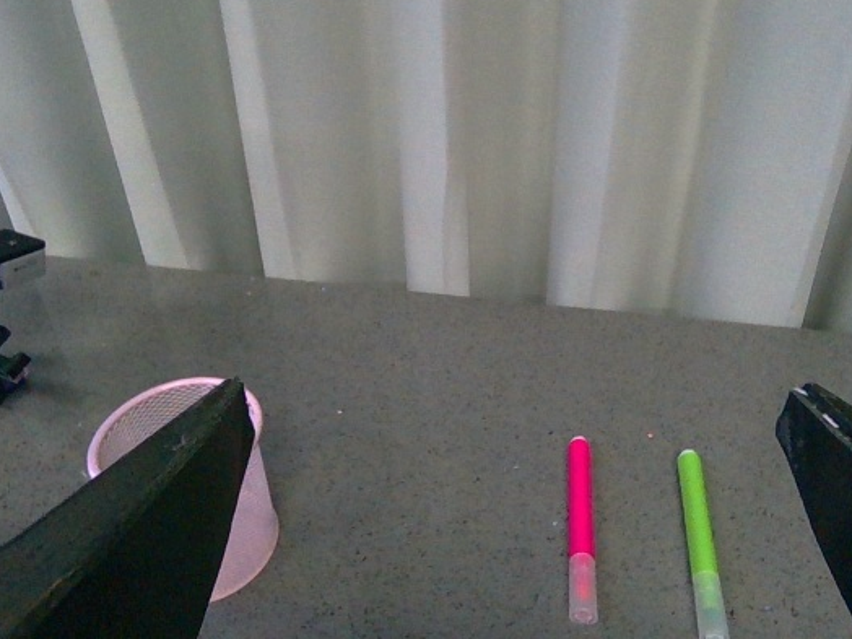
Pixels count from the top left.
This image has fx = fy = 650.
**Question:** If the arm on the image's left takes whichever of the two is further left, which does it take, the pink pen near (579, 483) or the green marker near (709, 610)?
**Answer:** the pink pen

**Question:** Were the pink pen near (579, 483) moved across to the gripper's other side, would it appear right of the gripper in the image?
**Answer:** no

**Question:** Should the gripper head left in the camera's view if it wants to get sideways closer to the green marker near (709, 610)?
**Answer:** no

